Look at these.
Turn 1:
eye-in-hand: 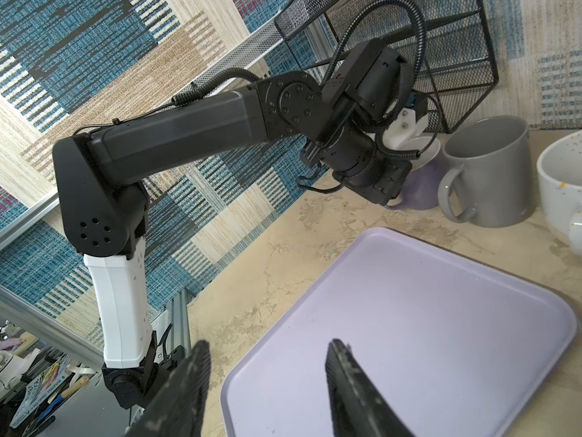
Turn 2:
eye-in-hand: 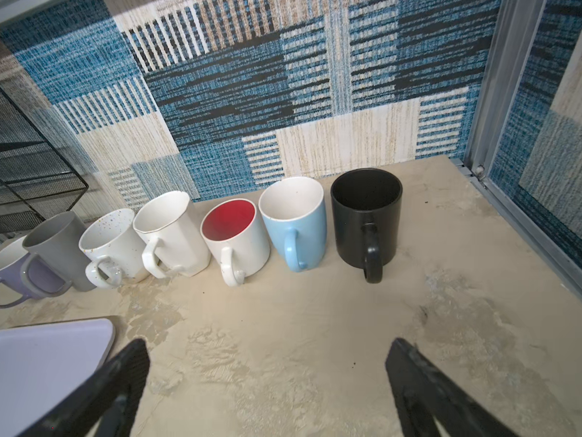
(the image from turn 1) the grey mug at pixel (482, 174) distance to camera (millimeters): 314
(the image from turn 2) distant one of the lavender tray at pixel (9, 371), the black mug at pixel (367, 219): lavender tray
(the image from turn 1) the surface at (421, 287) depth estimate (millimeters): 353
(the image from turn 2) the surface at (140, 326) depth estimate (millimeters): 337
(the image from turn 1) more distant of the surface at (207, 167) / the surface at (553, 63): surface at (207, 167)
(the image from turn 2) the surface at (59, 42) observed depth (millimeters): 379
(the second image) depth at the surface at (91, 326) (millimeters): 345
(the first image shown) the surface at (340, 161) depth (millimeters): 292
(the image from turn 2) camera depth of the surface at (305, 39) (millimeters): 384
